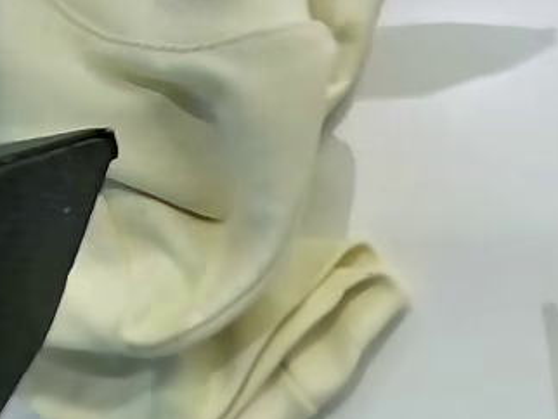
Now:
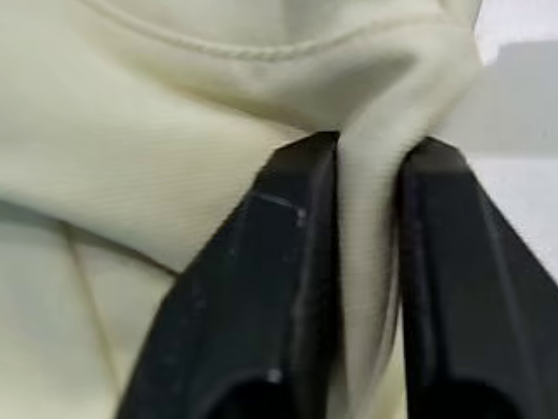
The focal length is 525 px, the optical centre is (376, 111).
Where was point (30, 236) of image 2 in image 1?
hidden
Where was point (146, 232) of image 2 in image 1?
[156, 178]
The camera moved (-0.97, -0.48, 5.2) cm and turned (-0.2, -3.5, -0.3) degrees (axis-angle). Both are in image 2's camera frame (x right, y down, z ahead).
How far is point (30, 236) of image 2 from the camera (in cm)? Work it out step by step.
Same point in image 1: hidden, so can't triangulate
Depth by eye ≈ 10.8 cm
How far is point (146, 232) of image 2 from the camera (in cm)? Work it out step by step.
Same point in image 1: (156, 178)
Lens distortion: small
With the camera's turn undone = (156, 178) rotated by (0.2, 3.5, 0.3) degrees = (193, 174)
Shift in y = 174 − 232 = -58 px
Pixels from centre = 174 − 111 = 63 px
Depth = (focal length × move down − pixels from centre × move ahead) / shift = (525 × (-0.48) − 63 × 5.2) / (-58) = (-252 − 327.6) / (-58) = -579.6 / (-58) = 10.0 cm
